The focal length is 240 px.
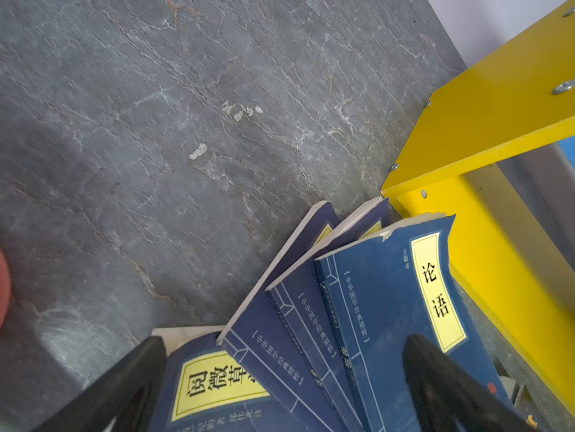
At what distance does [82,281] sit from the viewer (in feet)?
0.46

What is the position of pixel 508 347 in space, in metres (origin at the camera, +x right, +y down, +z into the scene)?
(0.283, 0.157, 0.322)

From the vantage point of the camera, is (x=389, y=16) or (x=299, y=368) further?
(x=389, y=16)

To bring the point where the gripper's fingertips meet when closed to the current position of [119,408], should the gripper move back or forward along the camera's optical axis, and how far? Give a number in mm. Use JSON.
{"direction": "back", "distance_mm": 24}

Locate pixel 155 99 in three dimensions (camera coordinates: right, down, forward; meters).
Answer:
(-0.100, -0.082, 0.178)

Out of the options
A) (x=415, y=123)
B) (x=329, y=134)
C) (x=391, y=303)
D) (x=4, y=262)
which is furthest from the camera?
(x=415, y=123)

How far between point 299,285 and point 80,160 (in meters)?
0.16

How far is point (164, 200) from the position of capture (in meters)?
0.17

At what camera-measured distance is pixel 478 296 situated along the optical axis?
299mm

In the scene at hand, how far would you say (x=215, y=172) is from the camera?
0.618 ft

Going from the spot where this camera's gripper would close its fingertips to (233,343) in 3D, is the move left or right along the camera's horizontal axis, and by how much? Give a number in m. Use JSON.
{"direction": "left", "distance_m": 0.029}

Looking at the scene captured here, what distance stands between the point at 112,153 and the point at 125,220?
0.145 ft

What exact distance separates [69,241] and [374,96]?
0.32 m

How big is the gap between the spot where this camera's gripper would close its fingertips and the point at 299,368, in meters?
0.09

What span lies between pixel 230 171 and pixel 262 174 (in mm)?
28

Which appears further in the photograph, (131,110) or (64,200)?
(131,110)

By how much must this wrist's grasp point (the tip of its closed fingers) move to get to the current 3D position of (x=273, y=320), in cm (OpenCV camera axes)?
(-0.5, 1.6, 6.9)

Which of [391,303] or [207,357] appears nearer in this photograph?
[207,357]

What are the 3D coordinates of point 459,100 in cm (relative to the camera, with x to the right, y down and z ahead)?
(19.0, -12.0, 27.5)

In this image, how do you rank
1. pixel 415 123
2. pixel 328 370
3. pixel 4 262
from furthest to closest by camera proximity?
pixel 415 123, pixel 328 370, pixel 4 262

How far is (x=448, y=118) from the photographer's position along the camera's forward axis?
265 mm

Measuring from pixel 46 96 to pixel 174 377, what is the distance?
0.18 meters

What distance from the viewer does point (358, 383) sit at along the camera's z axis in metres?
0.17

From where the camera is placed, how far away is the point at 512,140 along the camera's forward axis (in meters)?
0.17

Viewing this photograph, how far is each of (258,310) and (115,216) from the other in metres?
0.11

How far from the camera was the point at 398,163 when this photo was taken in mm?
277

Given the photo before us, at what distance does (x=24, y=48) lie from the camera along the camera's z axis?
0.482ft
